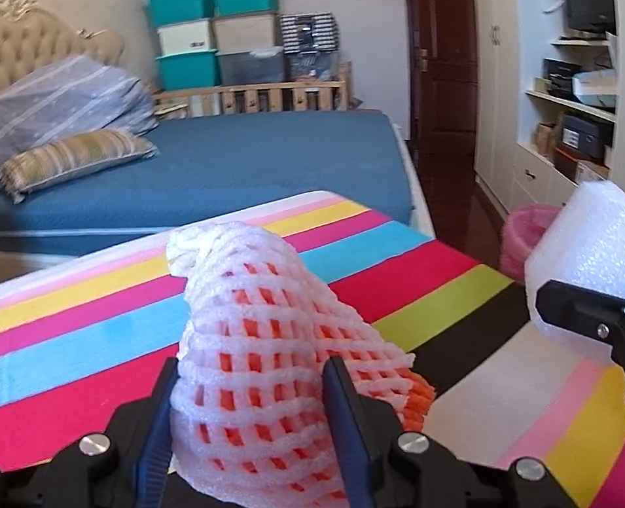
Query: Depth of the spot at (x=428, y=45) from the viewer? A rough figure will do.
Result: The camera is 3.3 m from the spot at (x=428, y=45).
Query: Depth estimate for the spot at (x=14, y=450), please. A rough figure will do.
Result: I'd say 0.2 m.
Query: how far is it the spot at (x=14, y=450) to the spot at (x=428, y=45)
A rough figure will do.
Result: My estimate is 4.0 m.
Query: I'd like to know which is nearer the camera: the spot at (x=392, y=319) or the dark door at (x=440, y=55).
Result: The spot at (x=392, y=319) is nearer the lens.
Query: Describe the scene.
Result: A gripper's dark jaws are around an orange-red object wrapped in white foam netting, above a brightly striped surface. Behind it is a bed with a blue cover and pillows, with stacked storage boxes beyond. On the right are a dark door, white cabinets with shelves, a pink bin and a white foam-like item by another black gripper part.
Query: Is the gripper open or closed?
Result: Partly open, around a netted object
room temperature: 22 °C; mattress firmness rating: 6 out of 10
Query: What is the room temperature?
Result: 22 °C
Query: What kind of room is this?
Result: A bedroom
